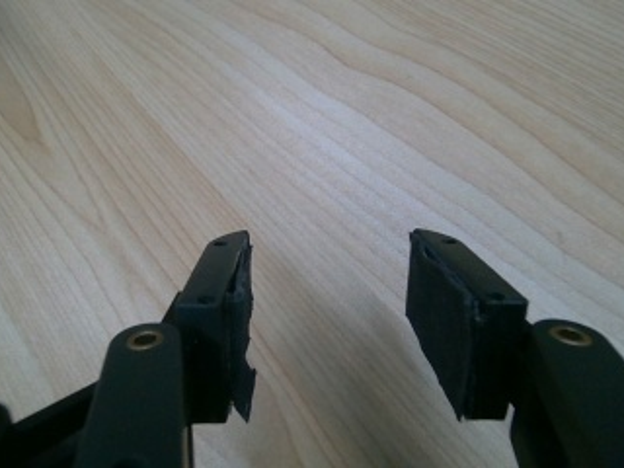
the point at (106,43) vs the point at (617,305) closest: The point at (617,305)
lens-to-point at (10,53) distance: 17 centimeters
depth reading for the point at (117,180): 15 centimeters
